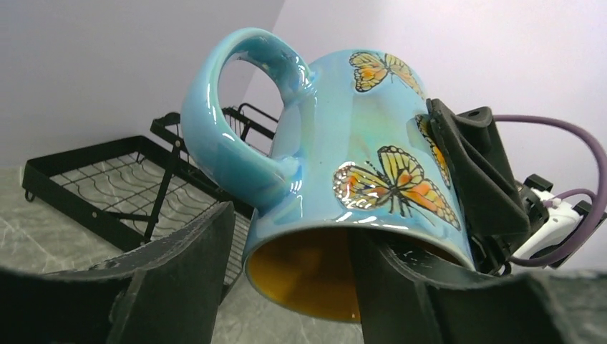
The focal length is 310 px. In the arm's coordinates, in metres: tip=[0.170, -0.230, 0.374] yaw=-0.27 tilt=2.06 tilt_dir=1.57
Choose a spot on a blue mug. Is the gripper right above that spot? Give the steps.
Blue mug: at (353, 173)
Going straight down, the gripper lands at: (290, 210)
Gap right in the image ≈ 0.005 m
Gap up in the image ≈ -0.041 m (measured parallel to the ground, though from here the point appears above the landing spot)
Image right, in the arm's axes = (cos(yaw), sin(yaw)) = (cos(-0.27), sin(-0.27)) = (0.964, -0.267)
Image up, in the arm's axes = (-sin(yaw), cos(yaw)) = (0.267, 0.964)
Move = gap right × image right + gap up × image up = 0.005 × (0.964, -0.267) + (-0.041) × (0.267, 0.964) = (-0.006, -0.041) m
Target = tip + move = (0.170, -0.230) + (-0.006, -0.041) = (0.164, -0.271) m
Length of the move = √((-0.006)² + (-0.041)²) = 0.041 m
Lined up (within 0.02 m)? 0.041 ≥ 0.02, so no
